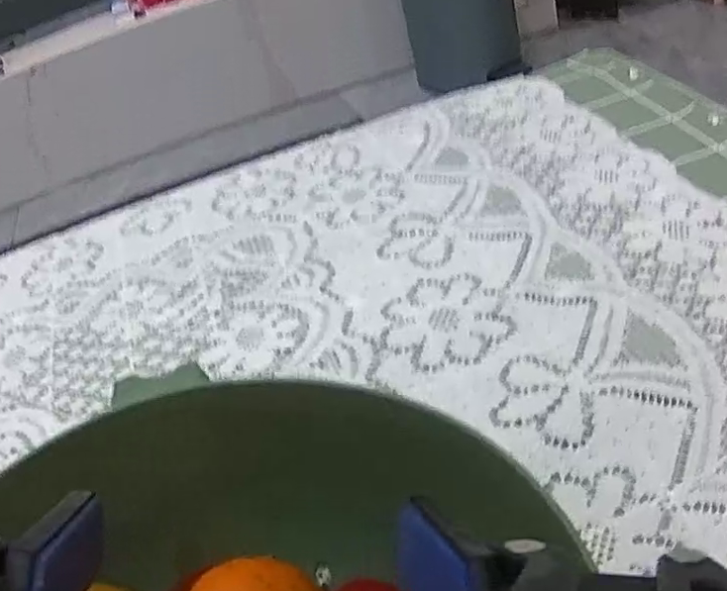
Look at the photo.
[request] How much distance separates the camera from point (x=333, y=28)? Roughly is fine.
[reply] 1.6 m
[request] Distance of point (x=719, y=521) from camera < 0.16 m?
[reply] no
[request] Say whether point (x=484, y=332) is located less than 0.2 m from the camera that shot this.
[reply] no
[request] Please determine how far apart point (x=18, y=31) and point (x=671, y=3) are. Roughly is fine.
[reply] 1.8 m
